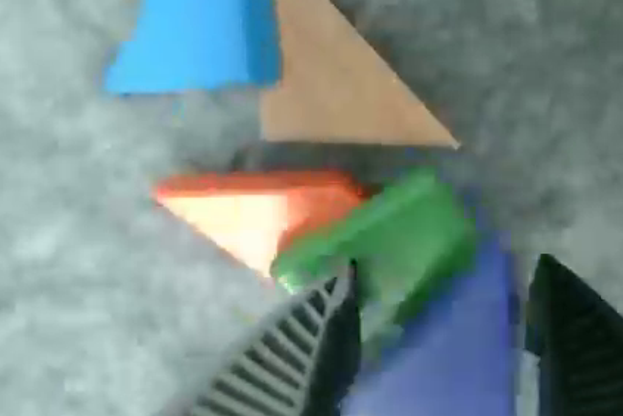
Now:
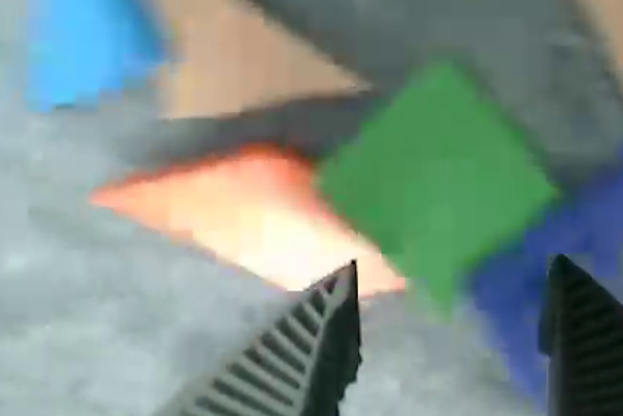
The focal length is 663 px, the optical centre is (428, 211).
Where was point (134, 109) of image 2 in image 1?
[209, 115]
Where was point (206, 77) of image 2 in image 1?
[305, 106]
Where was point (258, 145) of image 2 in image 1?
[328, 175]
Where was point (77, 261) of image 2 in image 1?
[104, 253]
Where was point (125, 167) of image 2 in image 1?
[184, 169]
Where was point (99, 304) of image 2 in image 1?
[116, 299]
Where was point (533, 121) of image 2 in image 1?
[599, 203]
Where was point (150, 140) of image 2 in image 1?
[217, 149]
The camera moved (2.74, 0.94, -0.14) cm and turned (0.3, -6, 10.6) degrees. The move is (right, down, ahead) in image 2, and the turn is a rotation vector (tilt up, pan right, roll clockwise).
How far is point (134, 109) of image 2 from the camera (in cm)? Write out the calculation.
Same point in image 1: (209, 115)
Lens distortion: small
Corrected for the turn = (209, 115) rotated by (-0.3, 6, -10.6) degrees = (270, 156)
Shift in x = 270 - 134 = 136 px
Pixels from centre = 270 - 428 = -158 px
Depth = (focal length * move right - pixels from centre * move ahead) / shift = (663 * 2.74 - (-158) * (-0.14)) / 136 = (1816.62 - 22.12) / 136 = 1794.5 / 136 = 13.2 cm
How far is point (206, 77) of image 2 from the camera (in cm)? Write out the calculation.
Same point in image 1: (305, 106)
Lens distortion: small
Corrected for the turn = (305, 106) rotated by (-0.3, 6, -10.6) degrees = (359, 129)
Shift in x = 359 - 206 = 153 px
Pixels from centre = 359 - 428 = -69 px
Depth = (focal length * move right - pixels from centre * move ahead) / shift = (663 * 2.74 - (-69) * (-0.14)) / 153 = (1816.62 - 9.66) / 153 = 1806.96 / 153 = 11.8 cm
